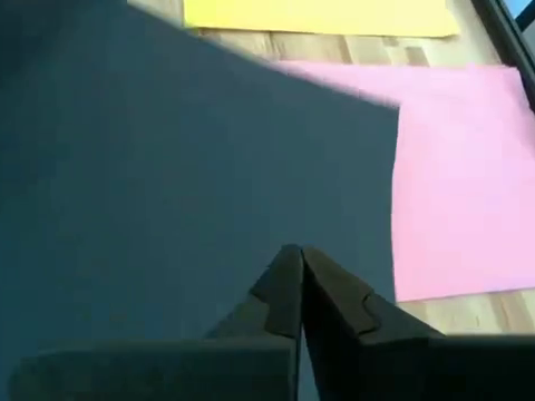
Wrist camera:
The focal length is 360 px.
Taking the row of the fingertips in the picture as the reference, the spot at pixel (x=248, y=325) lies below it.
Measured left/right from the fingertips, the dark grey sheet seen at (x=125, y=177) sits 12 cm left.
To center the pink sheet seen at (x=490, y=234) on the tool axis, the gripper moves 18 cm right and 8 cm down.
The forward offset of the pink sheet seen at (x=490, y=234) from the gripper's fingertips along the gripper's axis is 18 cm.
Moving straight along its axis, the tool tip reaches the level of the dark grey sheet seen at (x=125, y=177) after 17 cm.
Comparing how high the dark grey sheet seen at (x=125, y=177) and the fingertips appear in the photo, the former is higher.
